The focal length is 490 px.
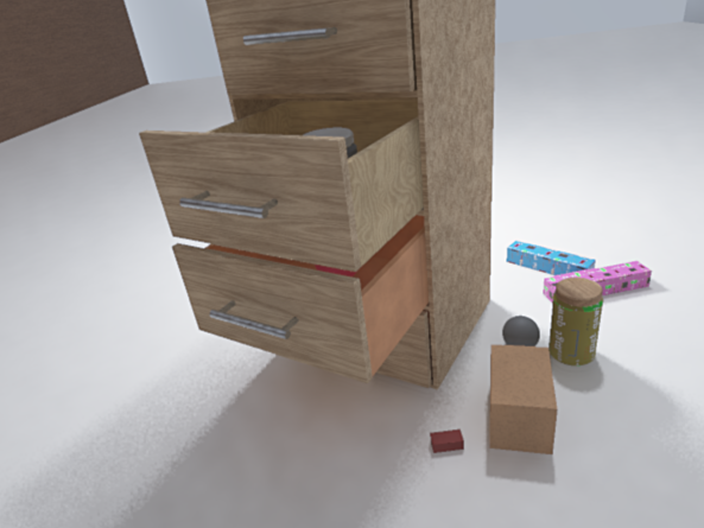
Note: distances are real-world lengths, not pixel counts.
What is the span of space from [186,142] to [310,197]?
0.577 ft

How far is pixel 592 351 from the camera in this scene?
0.808 metres

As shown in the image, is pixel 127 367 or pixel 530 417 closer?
pixel 530 417

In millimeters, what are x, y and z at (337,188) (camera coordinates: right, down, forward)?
(-14, -76, 497)

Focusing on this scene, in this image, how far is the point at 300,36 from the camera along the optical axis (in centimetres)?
58.3

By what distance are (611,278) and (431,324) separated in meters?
0.450

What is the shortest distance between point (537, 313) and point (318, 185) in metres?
0.626

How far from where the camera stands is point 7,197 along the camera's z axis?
82.93 inches

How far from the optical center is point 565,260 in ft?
3.422

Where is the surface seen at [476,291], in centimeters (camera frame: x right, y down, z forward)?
(23.3, 5.1, 92.1)

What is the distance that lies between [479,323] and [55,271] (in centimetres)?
117.4

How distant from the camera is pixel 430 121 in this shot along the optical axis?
0.619m

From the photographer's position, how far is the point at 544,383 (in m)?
0.679

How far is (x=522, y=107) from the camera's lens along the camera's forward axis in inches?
95.19

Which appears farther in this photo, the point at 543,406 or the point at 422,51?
the point at 543,406

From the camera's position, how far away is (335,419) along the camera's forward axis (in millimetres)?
785
